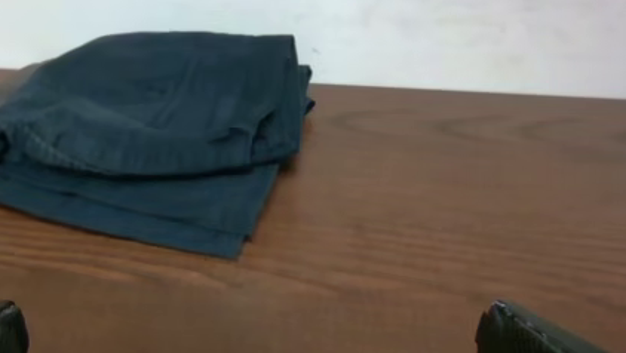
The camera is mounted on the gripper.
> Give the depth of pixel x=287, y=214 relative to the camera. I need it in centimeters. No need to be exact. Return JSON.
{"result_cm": 39}
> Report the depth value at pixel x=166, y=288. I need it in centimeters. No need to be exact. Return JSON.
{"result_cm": 31}
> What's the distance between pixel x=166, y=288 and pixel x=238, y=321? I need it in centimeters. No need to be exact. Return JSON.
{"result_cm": 5}
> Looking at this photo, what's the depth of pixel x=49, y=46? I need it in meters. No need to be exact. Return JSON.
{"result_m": 0.55}
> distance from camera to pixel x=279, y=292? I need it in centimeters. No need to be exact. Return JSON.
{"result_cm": 32}
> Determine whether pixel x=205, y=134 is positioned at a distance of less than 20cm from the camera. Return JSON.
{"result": false}
